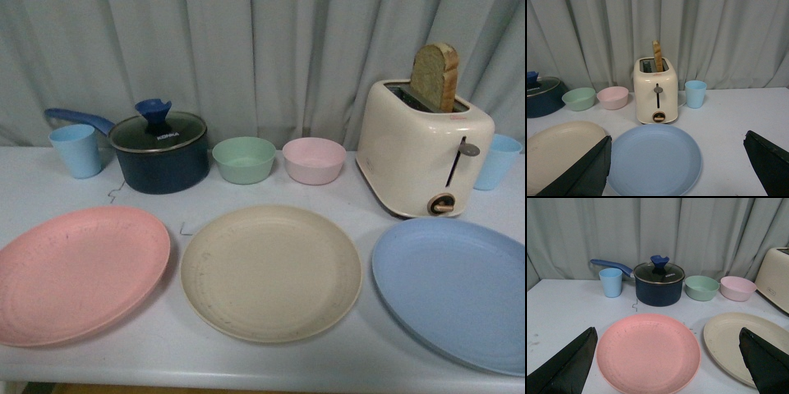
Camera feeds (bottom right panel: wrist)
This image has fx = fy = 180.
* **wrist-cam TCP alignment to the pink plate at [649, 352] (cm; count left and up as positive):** (+0.8, -25.9)
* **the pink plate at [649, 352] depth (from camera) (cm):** 41.0
